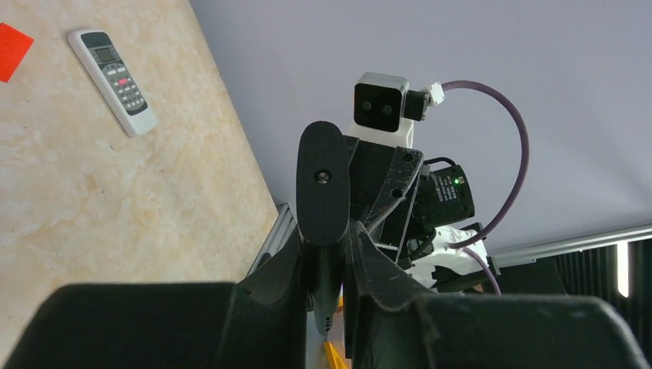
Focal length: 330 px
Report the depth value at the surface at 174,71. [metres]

0.57

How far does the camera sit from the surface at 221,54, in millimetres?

767

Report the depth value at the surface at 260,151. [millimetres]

849

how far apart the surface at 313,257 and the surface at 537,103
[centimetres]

81

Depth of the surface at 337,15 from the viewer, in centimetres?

71

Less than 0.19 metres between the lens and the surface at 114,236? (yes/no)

no

